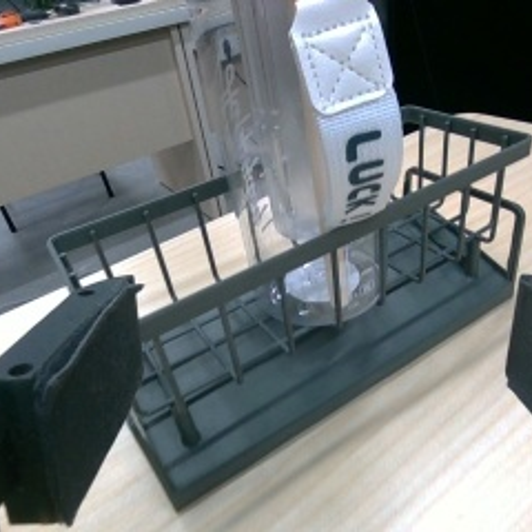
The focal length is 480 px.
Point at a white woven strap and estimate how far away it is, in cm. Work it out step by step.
Location: (335, 36)
Edges: (306, 116), (395, 101)
Size in pixels = sqrt((395 - 306)^2 + (116 - 101)^2) = 90 px
Real size: about 2.7 cm
Depth = focal length * real size / size in pixels = 480 * 2.7 / 90 = 14.4 cm
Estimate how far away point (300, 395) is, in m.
0.24
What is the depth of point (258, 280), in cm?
18.6
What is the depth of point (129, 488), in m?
0.23
